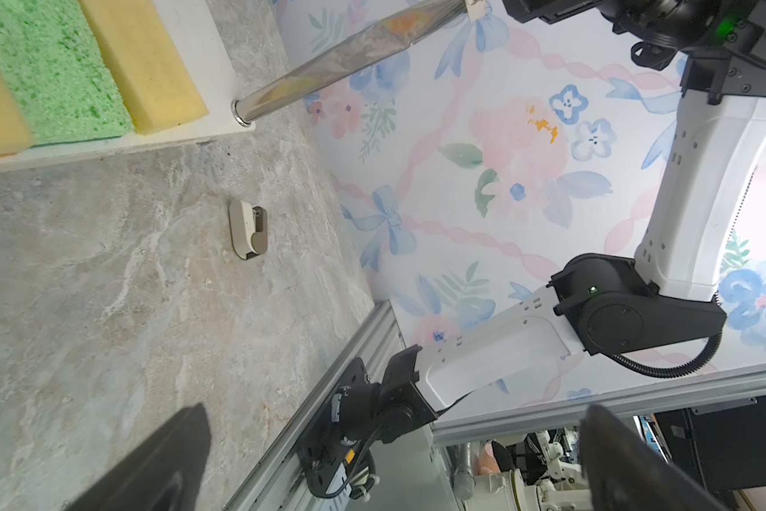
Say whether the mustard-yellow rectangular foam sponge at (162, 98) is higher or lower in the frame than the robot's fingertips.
higher
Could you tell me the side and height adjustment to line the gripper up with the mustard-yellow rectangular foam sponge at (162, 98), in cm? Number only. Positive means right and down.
(-18.9, -1.6)
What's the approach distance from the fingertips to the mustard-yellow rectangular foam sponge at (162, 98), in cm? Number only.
25.5
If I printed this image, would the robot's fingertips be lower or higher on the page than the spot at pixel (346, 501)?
higher
